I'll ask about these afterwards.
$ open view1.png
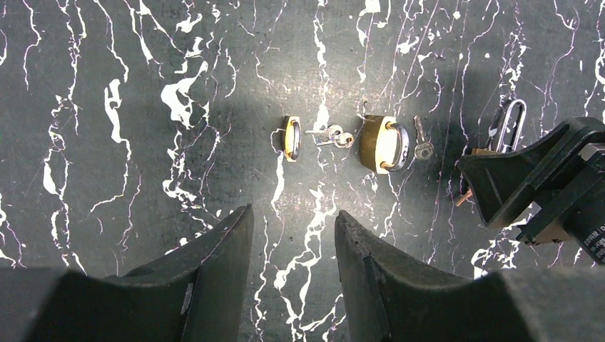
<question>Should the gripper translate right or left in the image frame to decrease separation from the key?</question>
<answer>Right</answer>
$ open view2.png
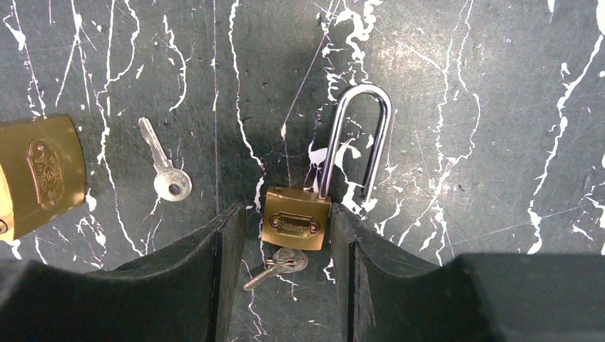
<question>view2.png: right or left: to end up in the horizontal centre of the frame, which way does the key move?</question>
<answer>Right</answer>
